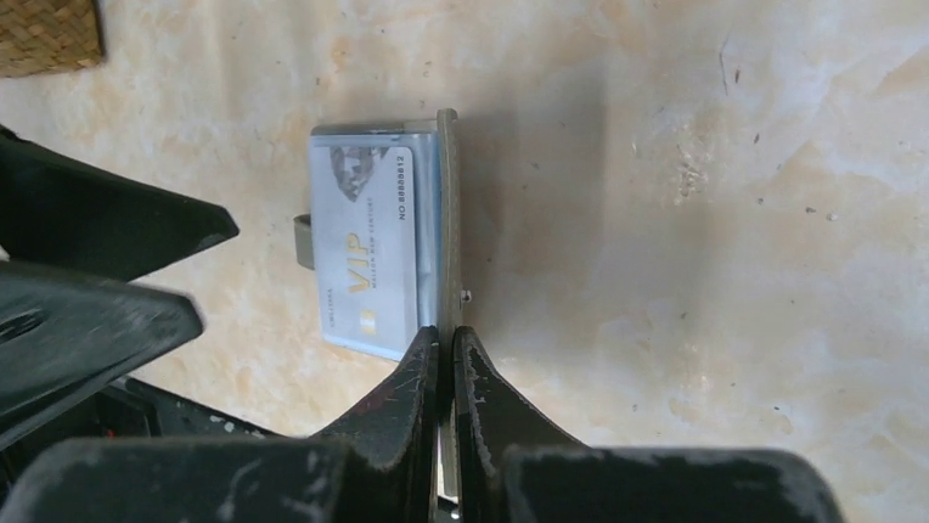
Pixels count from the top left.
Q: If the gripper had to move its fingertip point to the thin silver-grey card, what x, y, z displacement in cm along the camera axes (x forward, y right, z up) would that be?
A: (6.4, -3.7, 5.5)
